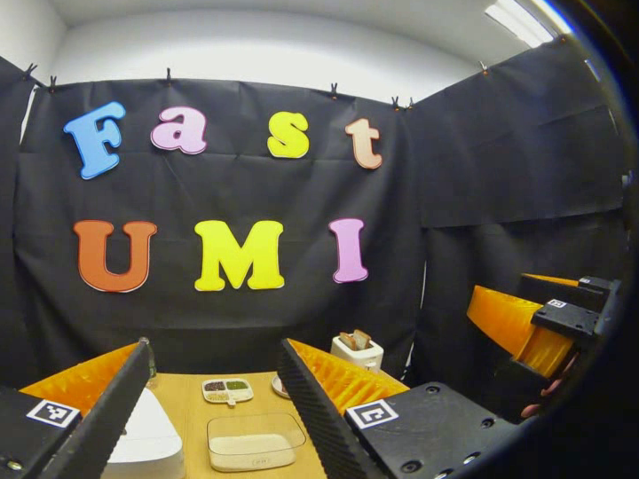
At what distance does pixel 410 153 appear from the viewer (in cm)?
126.8

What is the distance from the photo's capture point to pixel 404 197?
47.74 inches

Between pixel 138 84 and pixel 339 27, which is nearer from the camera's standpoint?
pixel 138 84

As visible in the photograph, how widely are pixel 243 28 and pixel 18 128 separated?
1413 mm

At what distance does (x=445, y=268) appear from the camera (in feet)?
3.756

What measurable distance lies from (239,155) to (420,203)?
32.25 inches

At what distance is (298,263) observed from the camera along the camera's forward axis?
1068 mm

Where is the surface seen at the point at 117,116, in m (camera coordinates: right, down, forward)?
(-0.734, -0.542, 0.777)

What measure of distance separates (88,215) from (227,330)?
694mm

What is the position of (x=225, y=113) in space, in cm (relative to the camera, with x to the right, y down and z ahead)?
(-33.8, -56.2, 96.5)

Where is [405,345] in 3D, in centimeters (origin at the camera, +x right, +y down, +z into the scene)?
(40.1, 50.4, 111.2)

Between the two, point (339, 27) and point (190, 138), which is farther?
point (339, 27)

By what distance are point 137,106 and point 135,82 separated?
0.493 ft

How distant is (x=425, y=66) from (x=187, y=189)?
86.55 inches

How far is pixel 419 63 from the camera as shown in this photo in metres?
1.800

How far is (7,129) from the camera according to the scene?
436mm

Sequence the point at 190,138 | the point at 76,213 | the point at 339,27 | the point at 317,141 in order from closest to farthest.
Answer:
the point at 76,213 → the point at 190,138 → the point at 317,141 → the point at 339,27

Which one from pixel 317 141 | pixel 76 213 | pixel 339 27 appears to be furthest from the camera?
pixel 339 27

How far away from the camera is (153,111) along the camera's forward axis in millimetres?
848

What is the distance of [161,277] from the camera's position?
2.768 ft

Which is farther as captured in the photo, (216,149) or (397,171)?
(397,171)

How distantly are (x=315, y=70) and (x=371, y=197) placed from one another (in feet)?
3.015

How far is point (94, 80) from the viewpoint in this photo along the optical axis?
29.64 inches
